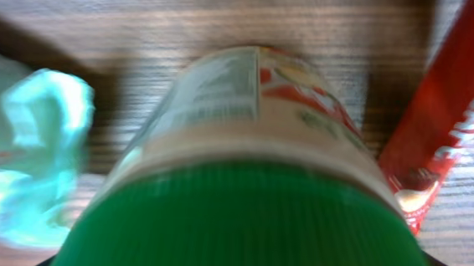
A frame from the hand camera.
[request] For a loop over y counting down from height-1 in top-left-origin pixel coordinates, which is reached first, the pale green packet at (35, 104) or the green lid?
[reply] the green lid
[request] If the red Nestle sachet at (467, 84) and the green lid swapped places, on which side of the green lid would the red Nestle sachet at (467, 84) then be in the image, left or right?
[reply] left
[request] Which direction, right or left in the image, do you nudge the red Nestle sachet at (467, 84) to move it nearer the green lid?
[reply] left
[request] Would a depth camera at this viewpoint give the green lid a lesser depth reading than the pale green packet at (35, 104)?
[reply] yes
